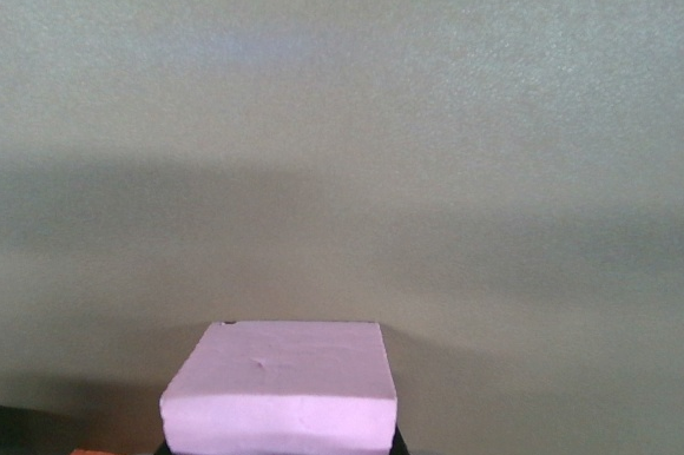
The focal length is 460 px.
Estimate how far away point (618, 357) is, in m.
0.173
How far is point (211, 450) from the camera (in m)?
0.115
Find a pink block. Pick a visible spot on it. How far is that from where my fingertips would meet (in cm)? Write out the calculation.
Where the fingertips would meet: pixel (288, 422), depth ≈ 16.4 cm
Pink block: pixel (281, 408), depth ≈ 11.2 cm
Forward = object depth - fingertip depth = 11.2 - 16.4 = -5.2 cm
Right of the fingertips ≈ 0.2 cm
Down from the fingertips ≈ -2.2 cm
Distance = √(forward² + right² + down²) = √((-5.2)² + 0.2² + (-2.2)²) = 5.6 cm
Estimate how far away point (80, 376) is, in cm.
18.6
